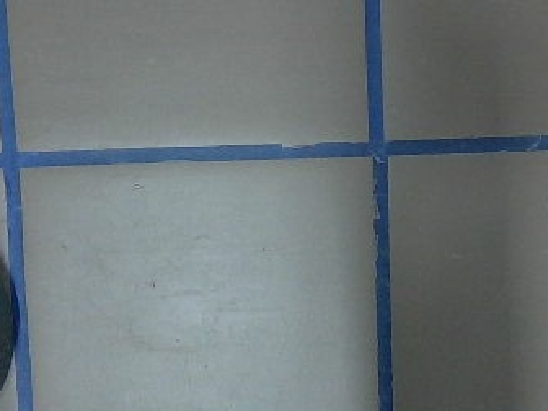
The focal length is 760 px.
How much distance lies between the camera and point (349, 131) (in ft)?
1.606

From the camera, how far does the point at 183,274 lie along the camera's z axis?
509 mm

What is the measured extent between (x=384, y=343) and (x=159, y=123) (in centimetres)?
20.8

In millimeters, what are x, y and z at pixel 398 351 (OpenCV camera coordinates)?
(84, 98, 506)

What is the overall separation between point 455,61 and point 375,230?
0.123m

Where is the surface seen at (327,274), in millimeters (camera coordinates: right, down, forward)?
(35, 46, 503)

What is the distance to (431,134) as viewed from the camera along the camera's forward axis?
486mm

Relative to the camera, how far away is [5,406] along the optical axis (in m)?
0.528

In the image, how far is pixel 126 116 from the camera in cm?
49.8

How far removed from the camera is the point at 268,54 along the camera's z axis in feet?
1.597

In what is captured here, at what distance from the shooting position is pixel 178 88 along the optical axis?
49.3 centimetres

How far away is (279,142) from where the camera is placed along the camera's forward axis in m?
0.494

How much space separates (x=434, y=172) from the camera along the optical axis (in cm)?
48.9

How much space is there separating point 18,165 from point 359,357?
0.256 meters

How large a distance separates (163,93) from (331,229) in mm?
140

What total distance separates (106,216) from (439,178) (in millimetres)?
219

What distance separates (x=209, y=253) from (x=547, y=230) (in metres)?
0.224

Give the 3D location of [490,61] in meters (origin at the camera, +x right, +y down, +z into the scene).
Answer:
(0.140, -0.094, 0.478)
